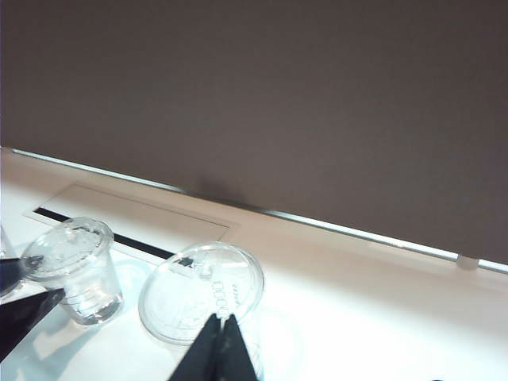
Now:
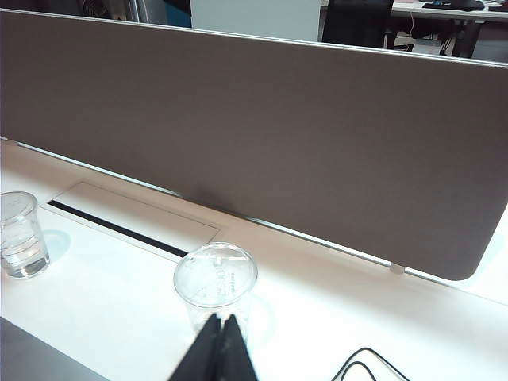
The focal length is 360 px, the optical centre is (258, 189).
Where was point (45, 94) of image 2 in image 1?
[24, 88]
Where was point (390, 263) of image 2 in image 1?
[456, 256]
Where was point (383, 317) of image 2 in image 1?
[456, 332]
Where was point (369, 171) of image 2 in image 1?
[420, 127]
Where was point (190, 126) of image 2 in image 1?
[179, 100]
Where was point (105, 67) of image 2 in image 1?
[74, 39]
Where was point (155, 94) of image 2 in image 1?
[133, 65]
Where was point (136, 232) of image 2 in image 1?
[129, 237]
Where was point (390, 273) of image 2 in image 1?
[457, 269]
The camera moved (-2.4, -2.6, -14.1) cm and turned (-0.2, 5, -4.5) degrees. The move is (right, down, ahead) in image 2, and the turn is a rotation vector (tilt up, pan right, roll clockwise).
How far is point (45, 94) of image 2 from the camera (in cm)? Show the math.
In image 1: (24, 88)
Lens distortion: small
With the camera's turn undone = (24, 88) rotated by (0.2, -5, 4.5) degrees = (-14, 60)
Disparity in x = -14 - 45 = -59 px
Pixels from centre = -14 - 258 = -272 px
Depth = (focal length * move right - pixels from centre * move ahead) / disparity = (360 * (-2.4) - (-272) * (-14.1)) / (-59) = (-864 - 3835.2) / (-59) = -4699.2 / (-59) = 79.6 cm
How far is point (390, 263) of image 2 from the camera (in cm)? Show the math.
In image 1: (456, 256)
Lens distortion: small
With the camera's turn undone = (456, 256) rotated by (0.2, -5, 4.5) degrees = (411, 265)
Disparity in x = 411 - 390 = 21 px
Pixels from centre = 411 - 258 = 153 px
Depth = (focal length * move right - pixels from centre * move ahead) / disparity = (360 * (-2.4) - 153 * (-14.1)) / 21 = (-864 - (-2157.3)) / 21 = 1293.3 / 21 = 61.6 cm
